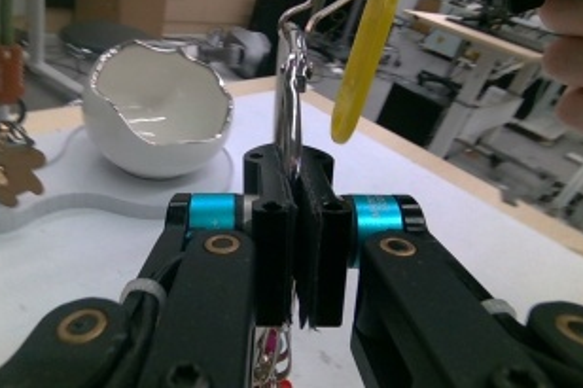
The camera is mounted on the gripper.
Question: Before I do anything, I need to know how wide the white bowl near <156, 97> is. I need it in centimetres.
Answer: 12.5

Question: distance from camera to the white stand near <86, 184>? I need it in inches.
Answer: 13.8

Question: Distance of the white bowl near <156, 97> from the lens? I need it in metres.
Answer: 0.426

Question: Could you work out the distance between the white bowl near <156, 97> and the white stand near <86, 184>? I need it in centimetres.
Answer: 12.3

